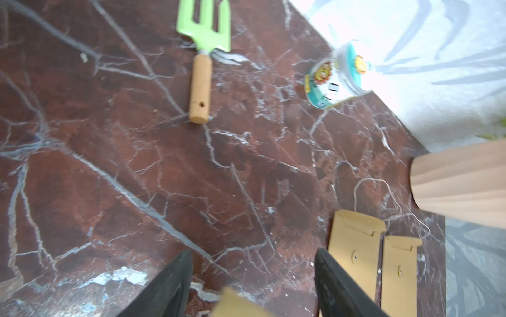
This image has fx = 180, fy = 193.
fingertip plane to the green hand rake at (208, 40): 219 mm
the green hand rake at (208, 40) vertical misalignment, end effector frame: 112 mm up
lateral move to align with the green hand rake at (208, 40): 59 mm to the left
